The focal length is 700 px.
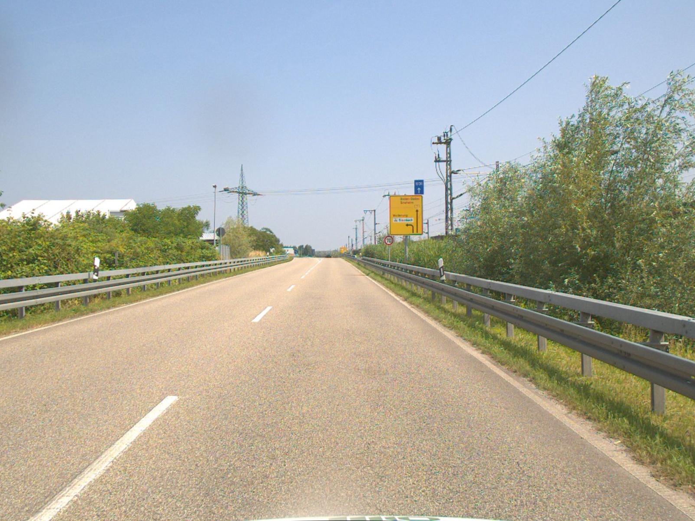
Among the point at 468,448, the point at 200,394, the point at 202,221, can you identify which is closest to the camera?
the point at 468,448

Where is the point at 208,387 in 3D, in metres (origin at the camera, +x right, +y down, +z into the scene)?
(-1.53, 1.34, 7.76)

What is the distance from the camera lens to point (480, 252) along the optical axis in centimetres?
2203

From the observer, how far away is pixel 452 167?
58232mm

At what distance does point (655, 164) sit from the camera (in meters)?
15.5

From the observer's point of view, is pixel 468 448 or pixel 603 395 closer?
pixel 468 448

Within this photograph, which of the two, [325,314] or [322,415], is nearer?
[322,415]

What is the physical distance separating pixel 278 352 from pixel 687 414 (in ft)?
18.3

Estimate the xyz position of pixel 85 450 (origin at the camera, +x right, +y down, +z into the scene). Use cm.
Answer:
(-198, 136, 530)

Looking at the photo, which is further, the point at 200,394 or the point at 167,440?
the point at 200,394

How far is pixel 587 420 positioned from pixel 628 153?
10.5 m

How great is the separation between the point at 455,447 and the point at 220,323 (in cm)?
926

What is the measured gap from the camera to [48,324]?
13707 millimetres

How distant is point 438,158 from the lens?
2320 inches

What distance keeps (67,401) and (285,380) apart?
7.83 feet

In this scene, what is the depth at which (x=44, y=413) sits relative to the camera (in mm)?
6501

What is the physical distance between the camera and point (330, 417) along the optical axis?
255 inches

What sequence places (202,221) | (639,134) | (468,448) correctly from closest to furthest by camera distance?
(468,448), (639,134), (202,221)

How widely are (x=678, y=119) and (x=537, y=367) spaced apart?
9206mm

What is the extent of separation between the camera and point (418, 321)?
1474 cm

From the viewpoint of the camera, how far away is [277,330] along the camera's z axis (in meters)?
13.0

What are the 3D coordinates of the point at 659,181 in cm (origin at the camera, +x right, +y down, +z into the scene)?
(706, -171, 1587)

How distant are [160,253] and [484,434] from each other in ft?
92.4
